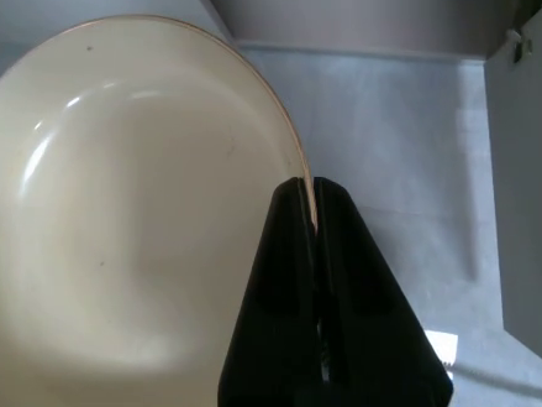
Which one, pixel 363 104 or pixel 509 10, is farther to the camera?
pixel 363 104

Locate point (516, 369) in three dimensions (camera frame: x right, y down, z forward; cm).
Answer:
(42.9, 28.9, 69.1)

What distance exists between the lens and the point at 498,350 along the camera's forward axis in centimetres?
69.8

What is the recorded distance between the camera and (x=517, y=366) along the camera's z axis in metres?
0.691

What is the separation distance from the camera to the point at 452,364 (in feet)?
2.343

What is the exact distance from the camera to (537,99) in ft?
1.536

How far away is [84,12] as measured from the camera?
0.567 metres

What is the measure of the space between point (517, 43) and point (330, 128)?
33.2cm

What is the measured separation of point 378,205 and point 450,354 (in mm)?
294

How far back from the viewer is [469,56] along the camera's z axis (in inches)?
23.88

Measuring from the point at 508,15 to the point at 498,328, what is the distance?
509 mm

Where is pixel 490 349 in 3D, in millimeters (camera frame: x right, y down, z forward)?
(388, 257, 700)

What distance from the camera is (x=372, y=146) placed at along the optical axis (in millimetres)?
745

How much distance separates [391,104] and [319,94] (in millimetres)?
136

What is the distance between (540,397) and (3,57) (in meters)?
1.126

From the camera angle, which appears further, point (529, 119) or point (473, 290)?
point (473, 290)

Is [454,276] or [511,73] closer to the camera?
[511,73]

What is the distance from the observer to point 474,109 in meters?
0.719

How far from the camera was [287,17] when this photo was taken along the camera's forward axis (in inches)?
25.09

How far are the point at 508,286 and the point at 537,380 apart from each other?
248 millimetres

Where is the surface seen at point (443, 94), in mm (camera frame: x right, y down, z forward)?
(317, -199, 728)
